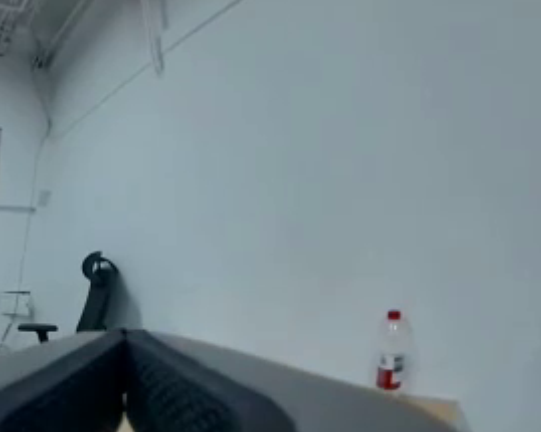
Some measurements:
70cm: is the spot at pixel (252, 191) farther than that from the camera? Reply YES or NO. YES.
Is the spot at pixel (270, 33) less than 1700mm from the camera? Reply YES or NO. YES.
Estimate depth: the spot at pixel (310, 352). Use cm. It's roughly 98cm from the lens.
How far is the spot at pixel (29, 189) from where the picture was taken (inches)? The spot at pixel (29, 189) sits about 84in away.
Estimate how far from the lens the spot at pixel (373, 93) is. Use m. 0.90m from the camera.
